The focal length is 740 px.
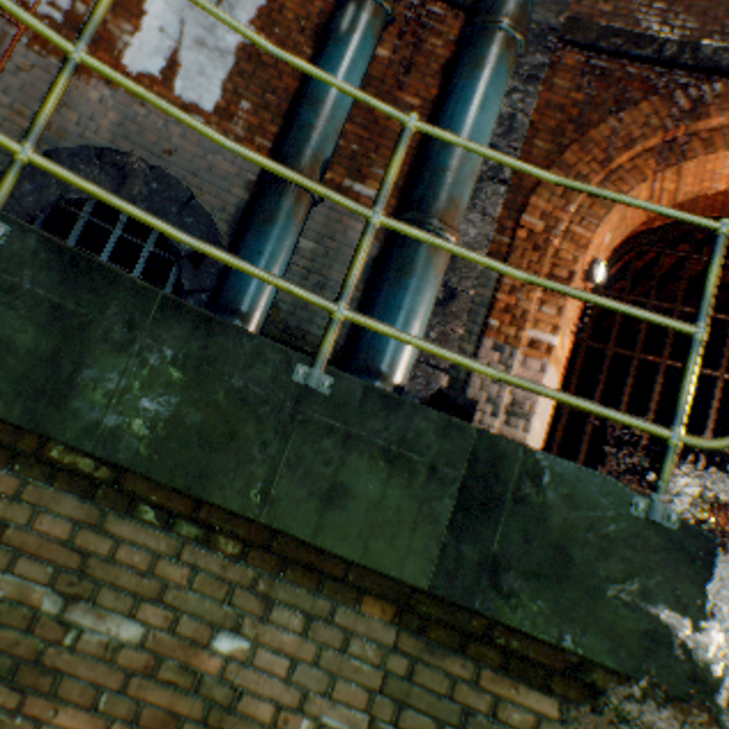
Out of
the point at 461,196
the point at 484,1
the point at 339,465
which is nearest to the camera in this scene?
the point at 339,465

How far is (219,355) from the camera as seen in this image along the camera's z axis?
9.74 ft

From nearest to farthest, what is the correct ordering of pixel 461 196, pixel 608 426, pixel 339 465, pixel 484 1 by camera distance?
pixel 339 465
pixel 461 196
pixel 484 1
pixel 608 426

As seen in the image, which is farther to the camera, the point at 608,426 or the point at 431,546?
the point at 608,426

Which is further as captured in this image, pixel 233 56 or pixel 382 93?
pixel 382 93

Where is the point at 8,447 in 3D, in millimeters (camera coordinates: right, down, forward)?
(-1459, 333, 2888)

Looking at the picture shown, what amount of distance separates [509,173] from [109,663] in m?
5.55

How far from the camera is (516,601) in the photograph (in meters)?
3.11

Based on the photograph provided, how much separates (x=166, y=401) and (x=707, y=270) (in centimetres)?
237

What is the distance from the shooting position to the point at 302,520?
303cm

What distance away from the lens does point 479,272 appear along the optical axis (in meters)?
6.83

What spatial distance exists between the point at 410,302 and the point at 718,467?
52.5 ft

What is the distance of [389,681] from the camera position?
11.0 ft

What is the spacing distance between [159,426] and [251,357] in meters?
0.46

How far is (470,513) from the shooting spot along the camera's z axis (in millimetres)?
3171

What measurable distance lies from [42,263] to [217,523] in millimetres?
1360

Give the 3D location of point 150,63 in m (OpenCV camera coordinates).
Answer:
(-1.95, -2.76, 6.25)

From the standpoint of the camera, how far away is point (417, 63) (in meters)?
7.30

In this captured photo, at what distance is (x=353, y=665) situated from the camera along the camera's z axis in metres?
3.33

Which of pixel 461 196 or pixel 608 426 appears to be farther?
pixel 608 426

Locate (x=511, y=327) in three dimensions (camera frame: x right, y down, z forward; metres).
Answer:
(1.27, -0.37, 6.82)

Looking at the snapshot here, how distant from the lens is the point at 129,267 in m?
6.12

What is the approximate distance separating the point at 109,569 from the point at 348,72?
16.2 feet
